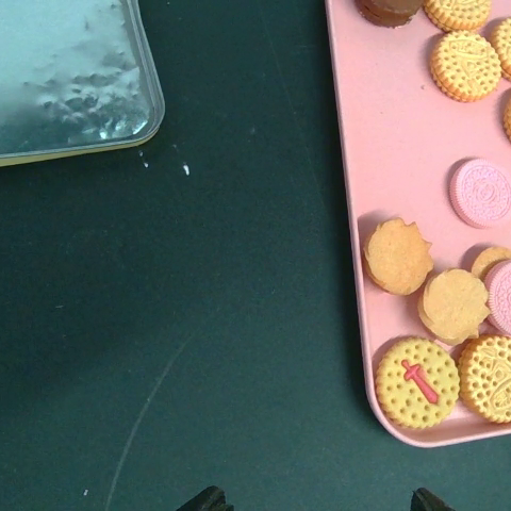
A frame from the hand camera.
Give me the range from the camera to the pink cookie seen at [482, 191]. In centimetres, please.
approx. 28.3 cm
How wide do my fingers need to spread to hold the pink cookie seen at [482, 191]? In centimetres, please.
approx. 4.4 cm
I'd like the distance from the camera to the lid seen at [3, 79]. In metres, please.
approx. 0.227 m
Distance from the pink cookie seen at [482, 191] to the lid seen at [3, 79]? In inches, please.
approx. 10.5 in
